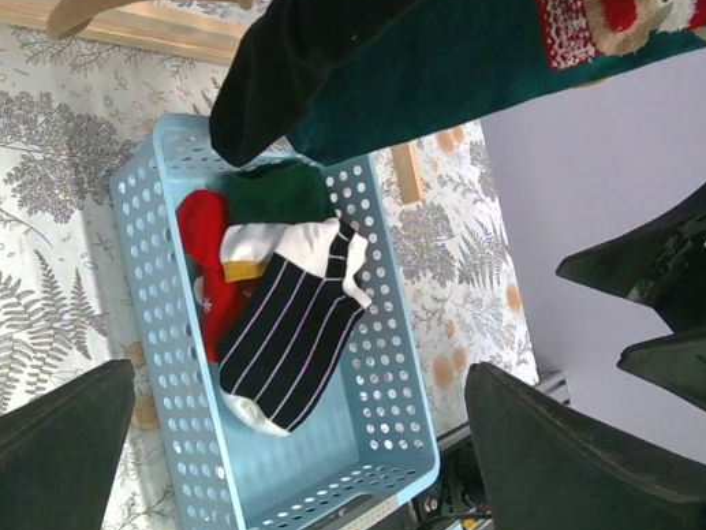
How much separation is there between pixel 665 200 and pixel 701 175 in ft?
0.156

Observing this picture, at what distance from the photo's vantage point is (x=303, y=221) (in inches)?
17.83

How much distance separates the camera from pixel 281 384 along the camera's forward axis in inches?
16.05

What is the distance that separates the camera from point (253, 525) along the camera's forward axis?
16.34 inches

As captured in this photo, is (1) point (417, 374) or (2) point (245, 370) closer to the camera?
(2) point (245, 370)

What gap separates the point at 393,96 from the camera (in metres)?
0.324

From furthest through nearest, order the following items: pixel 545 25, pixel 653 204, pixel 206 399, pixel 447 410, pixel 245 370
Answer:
pixel 653 204, pixel 447 410, pixel 245 370, pixel 206 399, pixel 545 25

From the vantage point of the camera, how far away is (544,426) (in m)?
0.102

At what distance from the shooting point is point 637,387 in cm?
83.6

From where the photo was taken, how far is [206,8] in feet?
1.688

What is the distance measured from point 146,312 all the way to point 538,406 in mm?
325

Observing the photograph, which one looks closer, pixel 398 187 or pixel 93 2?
pixel 93 2

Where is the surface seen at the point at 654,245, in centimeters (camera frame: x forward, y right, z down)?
(37.1, 18.3, -1.2)

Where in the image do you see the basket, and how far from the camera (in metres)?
[150, 302], 0.377 metres

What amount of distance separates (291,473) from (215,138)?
0.889 ft

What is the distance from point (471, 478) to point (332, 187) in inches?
13.32

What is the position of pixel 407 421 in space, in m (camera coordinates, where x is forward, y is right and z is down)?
(0.499, 0.046, 0.133)

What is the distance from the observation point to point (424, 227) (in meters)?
0.698
